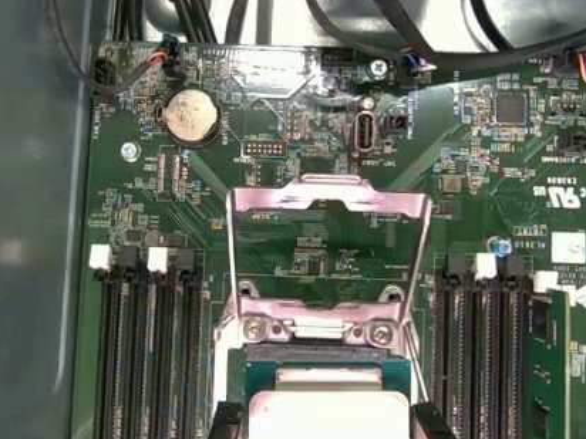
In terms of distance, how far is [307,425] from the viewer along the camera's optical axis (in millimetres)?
142

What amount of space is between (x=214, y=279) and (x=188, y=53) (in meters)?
0.089

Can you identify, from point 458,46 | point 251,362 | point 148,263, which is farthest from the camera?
point 458,46

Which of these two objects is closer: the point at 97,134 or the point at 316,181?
the point at 316,181

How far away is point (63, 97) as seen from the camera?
19.8 centimetres

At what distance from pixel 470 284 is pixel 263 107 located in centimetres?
10.2

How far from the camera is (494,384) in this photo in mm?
207

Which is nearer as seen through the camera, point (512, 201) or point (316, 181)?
point (316, 181)

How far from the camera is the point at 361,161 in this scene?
21.6 cm

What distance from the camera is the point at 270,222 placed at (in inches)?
8.46

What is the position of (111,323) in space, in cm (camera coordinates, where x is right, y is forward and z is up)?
(-6.7, 21.0, -3.8)

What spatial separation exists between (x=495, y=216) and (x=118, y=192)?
145mm

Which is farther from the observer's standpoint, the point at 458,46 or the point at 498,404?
the point at 458,46

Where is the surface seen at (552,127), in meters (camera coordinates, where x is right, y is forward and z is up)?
(0.101, 0.215, 0.036)

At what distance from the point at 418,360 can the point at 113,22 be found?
183 millimetres

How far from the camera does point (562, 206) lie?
0.214 metres

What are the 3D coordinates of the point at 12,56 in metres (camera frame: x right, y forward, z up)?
(-0.082, 0.161, 0.048)

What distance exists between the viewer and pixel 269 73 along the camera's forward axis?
217mm

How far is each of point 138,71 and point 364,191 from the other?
0.096 metres

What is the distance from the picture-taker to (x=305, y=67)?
0.217 meters

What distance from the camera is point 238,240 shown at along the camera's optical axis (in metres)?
0.215

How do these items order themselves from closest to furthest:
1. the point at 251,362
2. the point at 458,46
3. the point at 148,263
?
the point at 251,362, the point at 148,263, the point at 458,46

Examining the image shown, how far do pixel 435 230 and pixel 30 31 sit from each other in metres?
0.156
